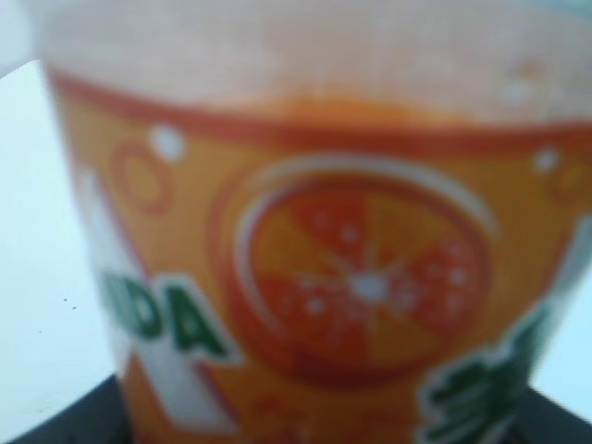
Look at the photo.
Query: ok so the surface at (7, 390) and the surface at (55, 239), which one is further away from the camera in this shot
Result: the surface at (55, 239)
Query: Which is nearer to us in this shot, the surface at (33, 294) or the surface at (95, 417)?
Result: the surface at (95, 417)
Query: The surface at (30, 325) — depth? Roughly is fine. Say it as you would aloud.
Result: two hundred forty-one millimetres
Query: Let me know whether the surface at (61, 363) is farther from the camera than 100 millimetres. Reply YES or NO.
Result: YES
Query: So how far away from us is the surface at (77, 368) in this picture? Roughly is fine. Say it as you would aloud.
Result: two hundred twenty millimetres
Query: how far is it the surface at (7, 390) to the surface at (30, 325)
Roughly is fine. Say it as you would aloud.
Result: thirty-nine millimetres
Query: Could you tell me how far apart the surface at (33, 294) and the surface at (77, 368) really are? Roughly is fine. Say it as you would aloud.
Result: sixty-five millimetres
